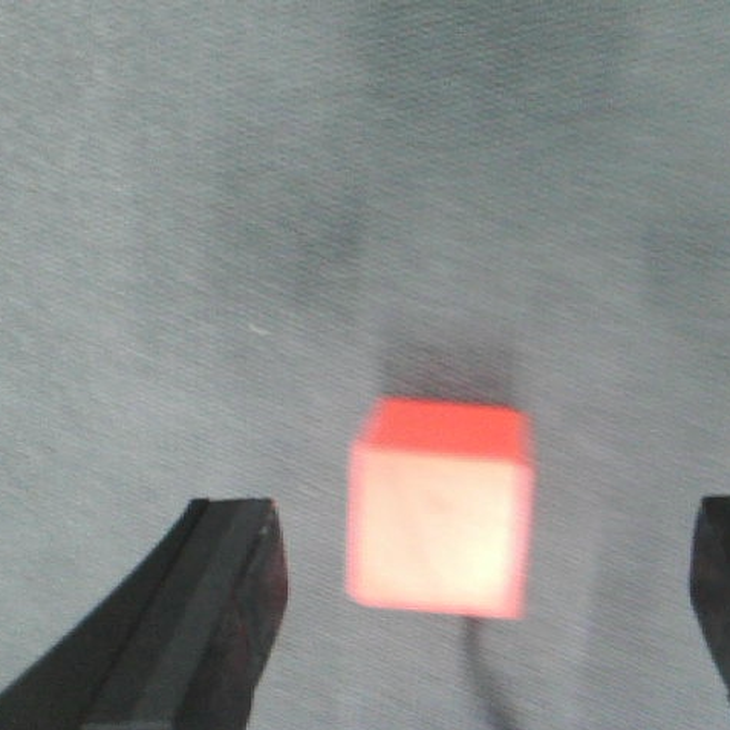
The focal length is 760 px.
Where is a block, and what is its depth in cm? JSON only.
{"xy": [441, 510], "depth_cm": 14.6}
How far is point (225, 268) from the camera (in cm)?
17.3
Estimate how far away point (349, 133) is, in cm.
16.6
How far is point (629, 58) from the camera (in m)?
0.16
